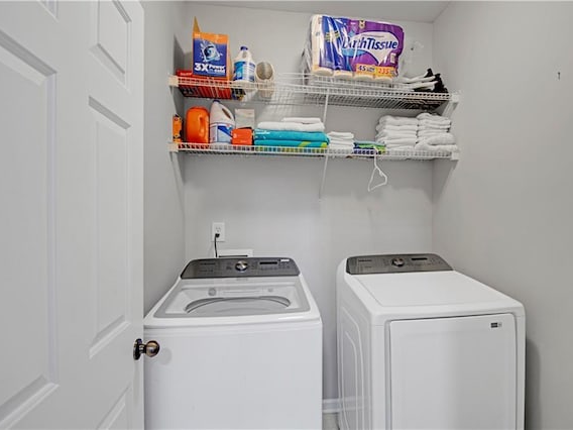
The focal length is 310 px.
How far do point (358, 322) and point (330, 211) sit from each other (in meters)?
0.92

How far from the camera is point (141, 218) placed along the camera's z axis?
1090 millimetres

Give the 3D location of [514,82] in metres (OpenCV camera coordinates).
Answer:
(1.10, -0.64, 1.45)

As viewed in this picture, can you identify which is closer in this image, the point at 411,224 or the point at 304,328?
the point at 304,328

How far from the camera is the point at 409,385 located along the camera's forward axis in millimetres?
1234

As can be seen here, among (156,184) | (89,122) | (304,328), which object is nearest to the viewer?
(89,122)

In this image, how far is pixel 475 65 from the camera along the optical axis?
1.74m

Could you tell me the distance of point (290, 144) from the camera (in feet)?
5.87

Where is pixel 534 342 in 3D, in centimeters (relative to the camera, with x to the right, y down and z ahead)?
(112, 58, 136)

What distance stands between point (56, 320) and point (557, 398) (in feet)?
5.89

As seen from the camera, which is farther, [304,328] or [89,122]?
[304,328]

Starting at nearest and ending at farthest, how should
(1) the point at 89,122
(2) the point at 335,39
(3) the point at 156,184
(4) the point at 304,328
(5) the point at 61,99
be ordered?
(5) the point at 61,99 → (1) the point at 89,122 → (4) the point at 304,328 → (3) the point at 156,184 → (2) the point at 335,39

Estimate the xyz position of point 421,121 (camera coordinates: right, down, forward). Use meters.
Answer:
(0.88, -0.61, 1.99)

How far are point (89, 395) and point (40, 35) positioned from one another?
78cm

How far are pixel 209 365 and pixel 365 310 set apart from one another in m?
0.67

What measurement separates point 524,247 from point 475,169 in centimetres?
54

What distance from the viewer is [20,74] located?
1.78ft

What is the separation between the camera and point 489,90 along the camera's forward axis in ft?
5.34

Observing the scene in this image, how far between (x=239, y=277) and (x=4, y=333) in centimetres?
133

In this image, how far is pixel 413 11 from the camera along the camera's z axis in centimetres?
210

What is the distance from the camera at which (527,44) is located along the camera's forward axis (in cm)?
138

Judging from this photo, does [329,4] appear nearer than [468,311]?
No

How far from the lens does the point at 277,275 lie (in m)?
1.81
